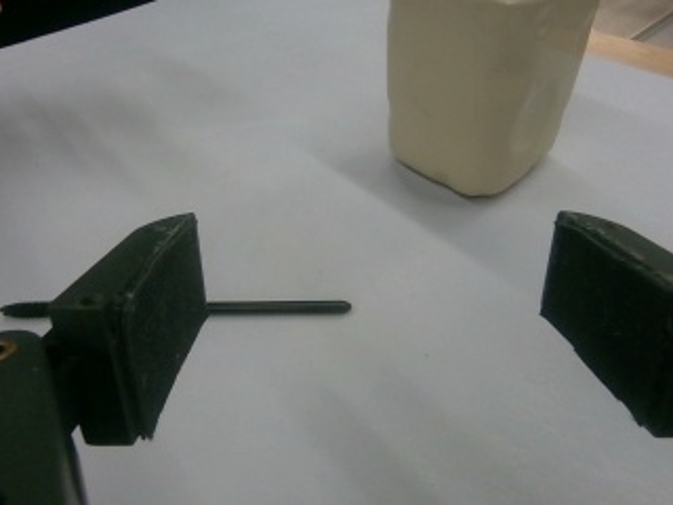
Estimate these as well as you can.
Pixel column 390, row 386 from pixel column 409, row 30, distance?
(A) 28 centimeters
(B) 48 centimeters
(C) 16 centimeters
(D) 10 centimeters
(C) 16 centimeters
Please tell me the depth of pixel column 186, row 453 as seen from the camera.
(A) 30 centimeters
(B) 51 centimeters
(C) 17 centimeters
(C) 17 centimeters
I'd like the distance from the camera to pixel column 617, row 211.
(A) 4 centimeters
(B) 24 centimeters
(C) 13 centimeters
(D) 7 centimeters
(B) 24 centimeters
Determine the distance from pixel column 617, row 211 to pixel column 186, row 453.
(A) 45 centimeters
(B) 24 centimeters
(B) 24 centimeters
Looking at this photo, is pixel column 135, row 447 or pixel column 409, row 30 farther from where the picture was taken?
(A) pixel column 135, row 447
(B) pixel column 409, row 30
(B) pixel column 409, row 30
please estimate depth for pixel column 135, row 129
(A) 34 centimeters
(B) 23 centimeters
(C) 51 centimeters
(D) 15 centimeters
(A) 34 centimeters
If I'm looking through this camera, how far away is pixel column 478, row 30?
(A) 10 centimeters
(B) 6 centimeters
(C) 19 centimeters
(C) 19 centimeters
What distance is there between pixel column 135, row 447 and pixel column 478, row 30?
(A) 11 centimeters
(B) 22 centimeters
(B) 22 centimeters
